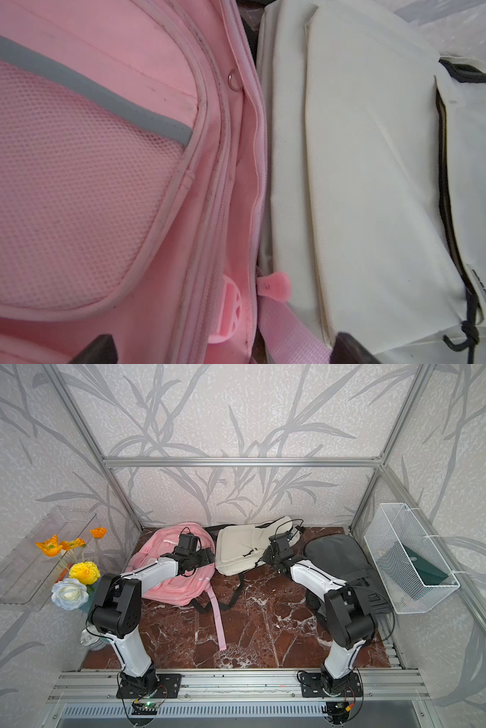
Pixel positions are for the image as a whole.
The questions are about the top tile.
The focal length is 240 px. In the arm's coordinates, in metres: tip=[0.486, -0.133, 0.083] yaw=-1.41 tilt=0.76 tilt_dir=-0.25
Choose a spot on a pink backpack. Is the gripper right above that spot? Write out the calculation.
Pink backpack: pixel (28, 181)
Spot straight below the gripper: (208, 333)
Error right in the picture ~ -0.076 m
Error up in the picture ~ 0.059 m
Picture right, in the arm's axes = (cos(yaw), sin(yaw)) = (cos(-1.41), sin(-1.41)) = (0.160, -0.987)
Picture up, in the arm's axes = (-sin(yaw), cos(yaw)) = (0.987, 0.160)
Move = error right * picture right + error up * picture up = -0.076 * (0.160, -0.987) + 0.059 * (0.987, 0.160) = (0.046, 0.084) m
Goal = tip + move = (0.486, -0.133) + (0.046, 0.084) = (0.532, -0.049) m
Length of the move = sqrt(0.046**2 + 0.084**2) = 0.096 m
Lined up (within 0.02 m)? 0.096 >= 0.02, so no
